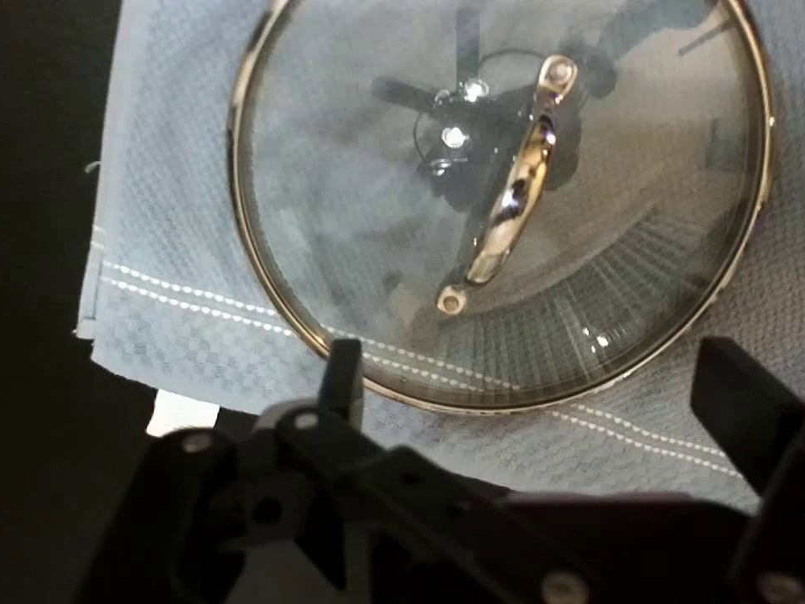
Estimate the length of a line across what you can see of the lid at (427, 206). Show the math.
Real size ≈ 25.1 cm
Edge pixels: (235, 206), (758, 206)
Size in pixels = 758 - 235 = 523 px
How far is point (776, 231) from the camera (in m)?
0.301
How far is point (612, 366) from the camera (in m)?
0.324
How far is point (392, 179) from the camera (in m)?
0.303
